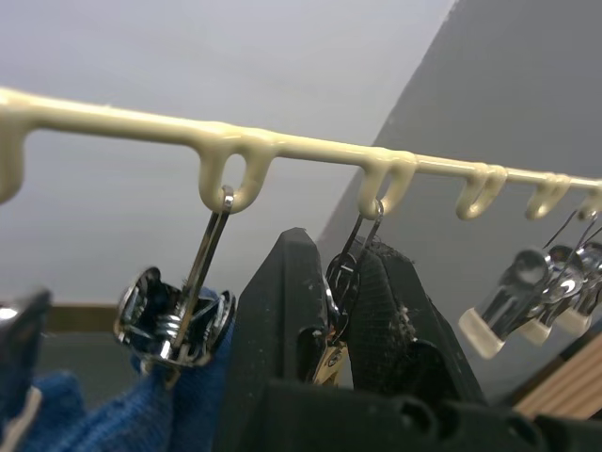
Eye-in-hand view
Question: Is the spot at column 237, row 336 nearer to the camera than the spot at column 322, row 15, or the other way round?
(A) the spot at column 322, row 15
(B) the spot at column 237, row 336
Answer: B

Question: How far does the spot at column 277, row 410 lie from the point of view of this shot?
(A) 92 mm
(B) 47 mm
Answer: B

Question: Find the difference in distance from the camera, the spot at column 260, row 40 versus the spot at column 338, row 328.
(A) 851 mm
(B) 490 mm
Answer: B

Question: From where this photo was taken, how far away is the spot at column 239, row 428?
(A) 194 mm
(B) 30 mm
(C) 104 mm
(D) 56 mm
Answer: D

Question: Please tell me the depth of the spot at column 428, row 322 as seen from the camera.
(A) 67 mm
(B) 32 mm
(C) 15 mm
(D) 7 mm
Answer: A

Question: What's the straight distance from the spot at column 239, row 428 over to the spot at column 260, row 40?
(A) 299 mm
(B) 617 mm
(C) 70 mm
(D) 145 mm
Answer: B

